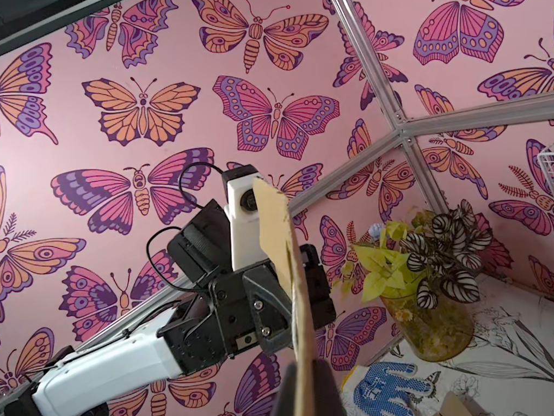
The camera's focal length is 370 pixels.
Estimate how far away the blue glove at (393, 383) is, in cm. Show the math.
Actual size ≈ 13.2 cm
Opposite edges: (368, 415), (410, 363)
Size in the image = √((410 − 368)² + (415 − 363)²) = 67 px
Distance = focal length × actual size / size in the image = 370 × 13.2 / 67 = 72.9 cm
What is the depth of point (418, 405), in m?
0.693
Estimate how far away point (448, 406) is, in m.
0.646
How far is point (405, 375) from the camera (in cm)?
77.2
